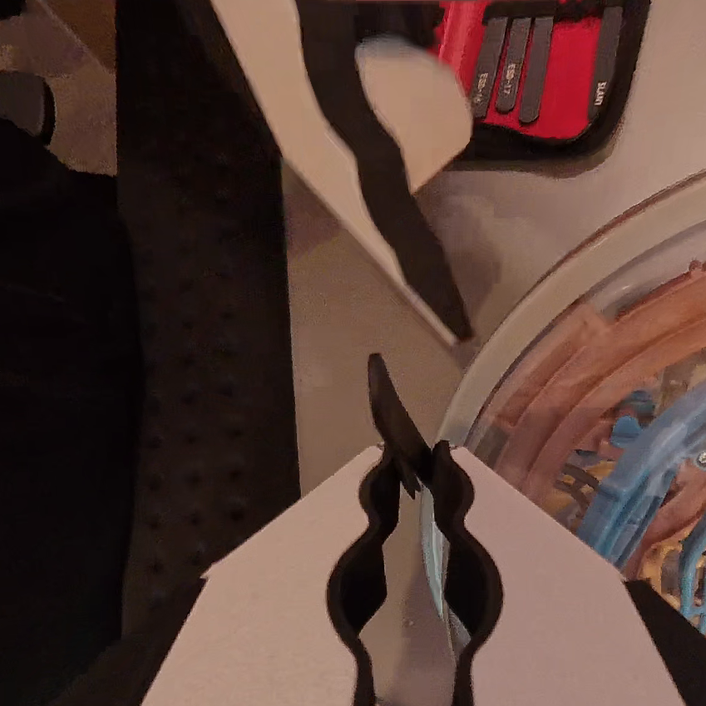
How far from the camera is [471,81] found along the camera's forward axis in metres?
0.381

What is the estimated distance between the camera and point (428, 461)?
142 mm

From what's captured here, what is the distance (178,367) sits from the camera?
375 mm

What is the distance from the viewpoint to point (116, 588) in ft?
1.115

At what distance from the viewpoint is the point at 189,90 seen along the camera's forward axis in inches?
17.42

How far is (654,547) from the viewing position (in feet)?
0.398

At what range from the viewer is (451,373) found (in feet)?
1.092

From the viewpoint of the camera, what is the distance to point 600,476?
132 mm

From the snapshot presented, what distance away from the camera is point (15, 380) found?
306mm
